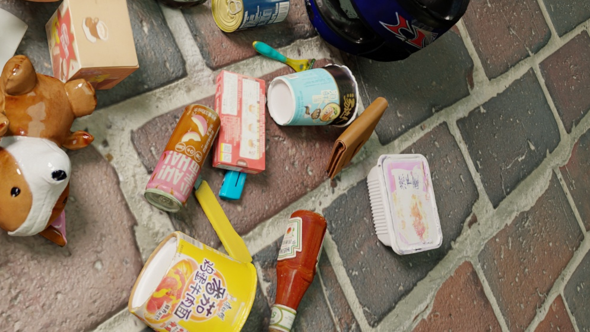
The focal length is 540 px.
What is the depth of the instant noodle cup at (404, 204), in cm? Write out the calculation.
Opposite edges: (392, 154), (411, 254)
Real size across the view ≈ 18.3 cm
Size in pixels = √((411 - 392)² + (254 - 154)²) = 102 px
Distance from the camera = focal length · real size / size in pixels = 540 · 18.3 / 102 = 96.9 cm
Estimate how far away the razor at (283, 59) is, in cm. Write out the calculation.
Opposite edges: (252, 44), (313, 64)
Real size across the view ≈ 11.0 cm
Size in pixels = √((313 - 252)² + (64 - 44)²) = 64 px
Distance from the camera = focal length · real size / size in pixels = 540 · 11.0 / 64 = 92.8 cm
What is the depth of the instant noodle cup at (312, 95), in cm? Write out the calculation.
Opposite edges: (266, 95), (358, 95)
Real size across the view ≈ 15.1 cm
Size in pixels = 358 - 266 = 92 px
Distance from the camera = focal length · real size / size in pixels = 540 · 15.1 / 92 = 88.6 cm
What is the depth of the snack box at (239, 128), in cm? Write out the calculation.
Opposite edges: (241, 74), (238, 171)
Real size across the view ≈ 14.7 cm
Size in pixels = √((241 - 238)² + (171 - 74)²) = 97 px
Distance from the camera = focal length · real size / size in pixels = 540 · 14.7 / 97 = 81.8 cm
